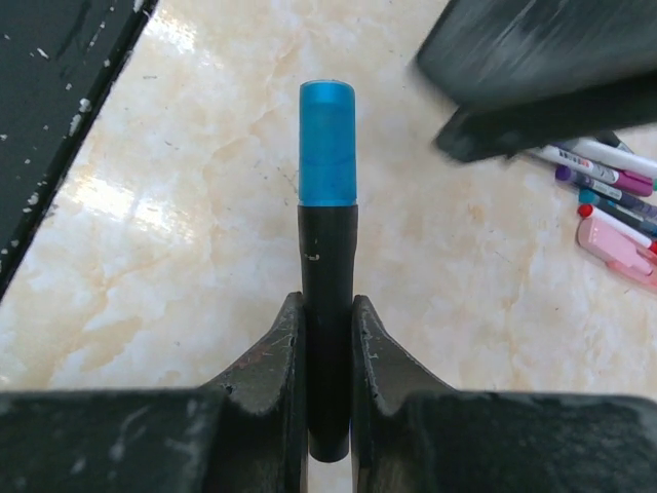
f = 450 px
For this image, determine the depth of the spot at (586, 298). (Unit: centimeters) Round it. The camera is 31 cm from the spot at (586, 298).
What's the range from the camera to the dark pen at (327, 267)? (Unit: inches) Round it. Roughly 5 in from the viewpoint.
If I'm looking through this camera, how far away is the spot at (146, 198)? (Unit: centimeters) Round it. The depth is 20 cm.
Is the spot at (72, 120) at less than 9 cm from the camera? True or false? false
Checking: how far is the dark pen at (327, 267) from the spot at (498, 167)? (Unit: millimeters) 211 mm or so.
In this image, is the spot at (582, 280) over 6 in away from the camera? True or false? true
